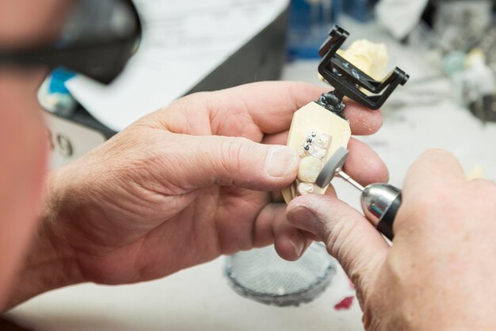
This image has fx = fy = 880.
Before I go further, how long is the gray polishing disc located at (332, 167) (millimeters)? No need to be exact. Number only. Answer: 22
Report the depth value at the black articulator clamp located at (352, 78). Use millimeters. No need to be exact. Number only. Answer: 440
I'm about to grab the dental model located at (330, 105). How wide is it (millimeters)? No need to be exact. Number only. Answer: 28
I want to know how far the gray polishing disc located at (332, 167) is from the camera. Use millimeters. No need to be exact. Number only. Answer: 422
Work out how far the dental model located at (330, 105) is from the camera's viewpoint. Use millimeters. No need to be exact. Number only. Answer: 454
